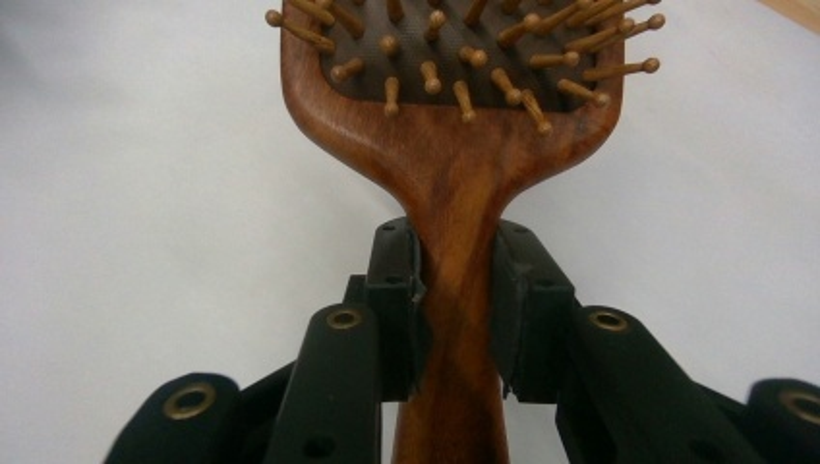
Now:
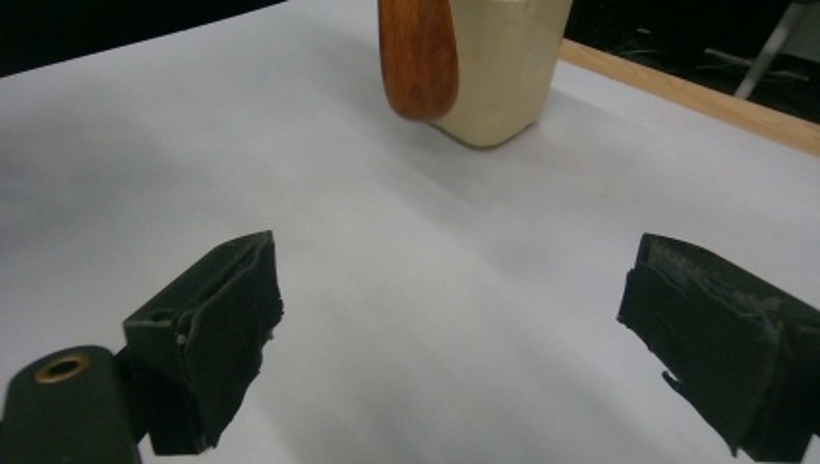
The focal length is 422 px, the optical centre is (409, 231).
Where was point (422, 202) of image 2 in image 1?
hidden
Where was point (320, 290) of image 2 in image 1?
[290, 217]
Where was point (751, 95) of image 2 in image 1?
out of view
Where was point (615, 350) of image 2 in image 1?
[606, 297]
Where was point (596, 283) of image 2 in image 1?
[596, 219]
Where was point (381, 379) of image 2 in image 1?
hidden
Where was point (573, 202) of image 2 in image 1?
hidden
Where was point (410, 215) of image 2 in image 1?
hidden
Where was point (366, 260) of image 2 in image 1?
[343, 181]
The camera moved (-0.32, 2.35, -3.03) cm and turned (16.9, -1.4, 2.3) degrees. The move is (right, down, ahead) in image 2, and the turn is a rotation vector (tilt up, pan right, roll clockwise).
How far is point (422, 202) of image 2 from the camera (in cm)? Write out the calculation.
In image 1: hidden, so can't triangulate
Estimated depth ≈ 28.3 cm
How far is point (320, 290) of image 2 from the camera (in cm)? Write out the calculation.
In image 1: (290, 217)
Lens distortion: small
Without the rotation = (290, 217) rotated by (-16.9, 1.4, -2.3) degrees = (299, 349)
Shift in y = 349 - 290 = 59 px
Pixels from centre = 349 - 231 = 118 px
Depth = (focal length · move down - pixels from centre · move ahead) / shift = (422 · 2.35 - 118 · (-3.03)) / 59 = (991.7 - (-357.54)) / 59 = 1349.24 / 59 = 22.9 cm
